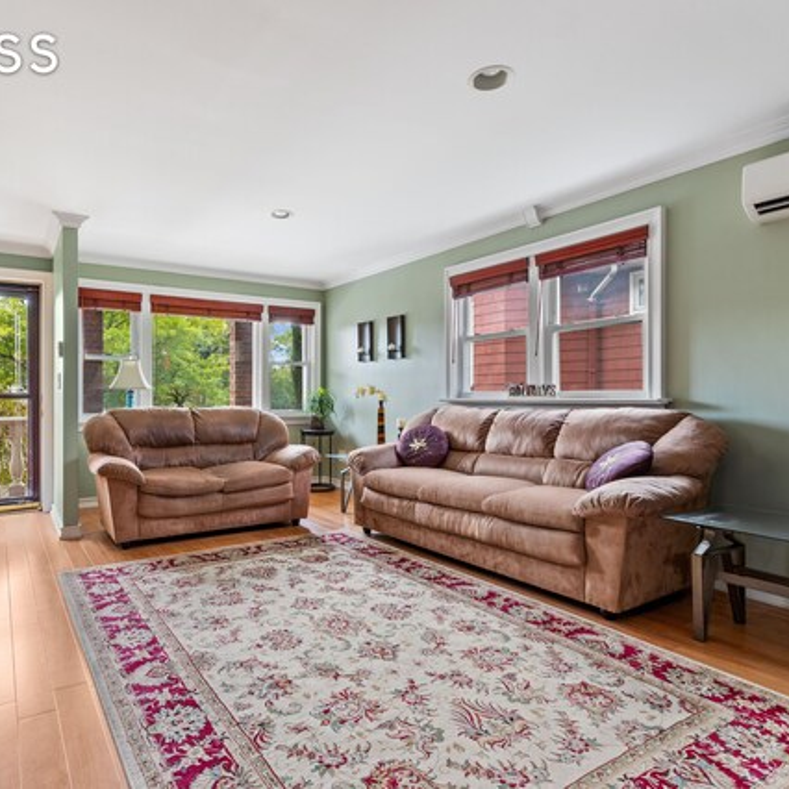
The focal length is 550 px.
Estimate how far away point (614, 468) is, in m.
3.016
